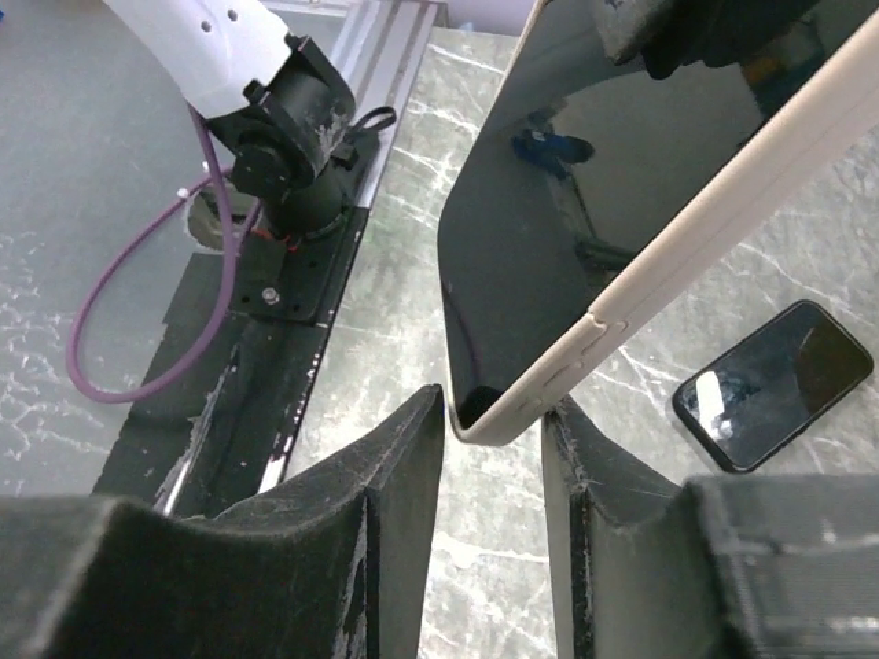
How much lateral travel brings the tool tip in line with the dark phone at column 769, row 385? (Unit: meters)
Answer:
right: 0.190
Would the gripper still be short of the dark phone at column 769, row 385 after advancing 0.4 m in the direction it points? Yes or no?
Answer:
no
